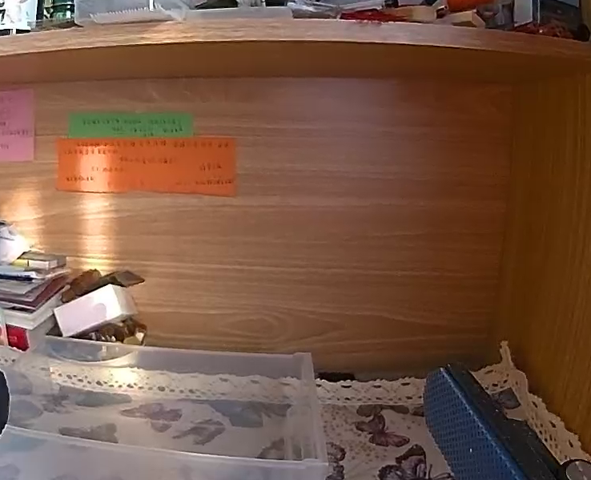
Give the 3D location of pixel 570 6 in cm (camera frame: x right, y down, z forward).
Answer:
(24.9, -19.7, 35.0)

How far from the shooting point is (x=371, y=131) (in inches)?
20.65

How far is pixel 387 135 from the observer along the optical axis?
1.725 feet

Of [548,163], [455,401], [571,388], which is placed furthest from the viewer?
[548,163]

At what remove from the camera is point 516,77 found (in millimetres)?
443

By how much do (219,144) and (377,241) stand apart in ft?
0.671

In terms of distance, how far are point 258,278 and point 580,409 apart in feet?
1.200

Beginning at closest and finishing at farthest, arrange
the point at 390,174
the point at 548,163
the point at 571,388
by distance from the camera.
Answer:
the point at 571,388 < the point at 548,163 < the point at 390,174

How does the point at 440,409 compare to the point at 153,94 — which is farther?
the point at 153,94

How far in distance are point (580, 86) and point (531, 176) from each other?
0.126m

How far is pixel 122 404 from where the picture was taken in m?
0.449

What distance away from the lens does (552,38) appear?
0.302m

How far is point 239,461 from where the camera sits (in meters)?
0.282

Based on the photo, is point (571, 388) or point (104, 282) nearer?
point (571, 388)

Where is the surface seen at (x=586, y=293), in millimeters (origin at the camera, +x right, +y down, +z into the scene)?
(251, 45, 368)

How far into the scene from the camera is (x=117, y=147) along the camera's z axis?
0.515 m

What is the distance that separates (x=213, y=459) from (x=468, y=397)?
22.8cm

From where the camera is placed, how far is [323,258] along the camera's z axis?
0.552 metres

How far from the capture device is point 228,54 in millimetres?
358

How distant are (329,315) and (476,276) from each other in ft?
0.598

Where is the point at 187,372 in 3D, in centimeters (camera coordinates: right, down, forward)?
(-9.9, 12.4, 44.5)

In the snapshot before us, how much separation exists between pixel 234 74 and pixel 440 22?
0.781 ft

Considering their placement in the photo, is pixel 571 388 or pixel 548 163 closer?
pixel 571 388
